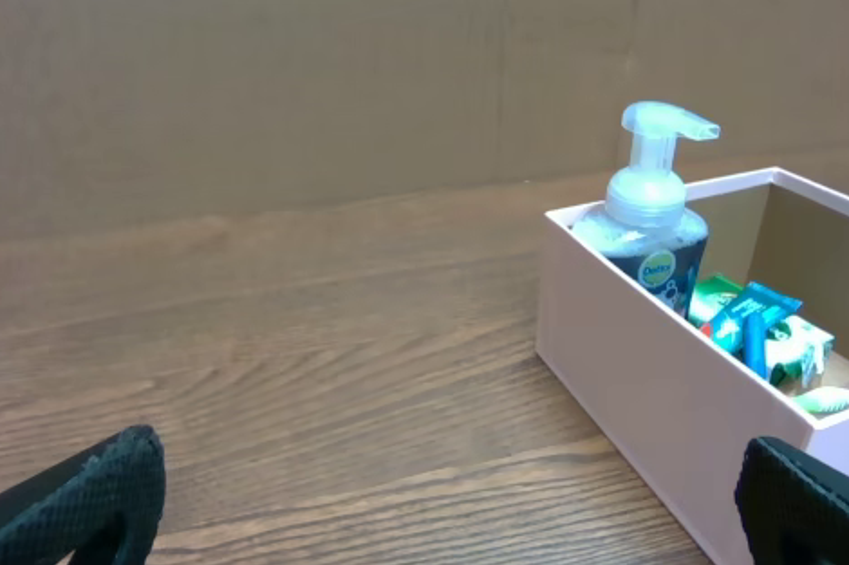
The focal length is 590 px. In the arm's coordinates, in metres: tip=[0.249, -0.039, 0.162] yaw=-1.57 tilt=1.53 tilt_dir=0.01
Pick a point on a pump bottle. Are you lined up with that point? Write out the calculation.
Pump bottle: at (643, 230)
Going straight down, the gripper lands: below the image
Error right in the image ≈ 0.100 m
Error up in the image ≈ 0.216 m
Image right, in the arm's axes = (cos(yaw), sin(yaw)) = (cos(-1.57), sin(-1.57)) = (0.001, -1.000)
Image up, in the arm's axes = (-sin(yaw), cos(yaw)) = (1.000, 0.001)
Move = error right * image right + error up * image up = 0.100 * (0.001, -1.000) + 0.216 * (1.000, 0.001) = (0.216, -0.100) m
Goal = tip + move = (0.249, -0.039) + (0.216, -0.100) = (0.465, -0.139) m
Distance to move = sqrt(0.216^2 + (-0.100)^2) = 0.238 m
Lined up (within 0.02 m)? 0.238 >= 0.02, so no
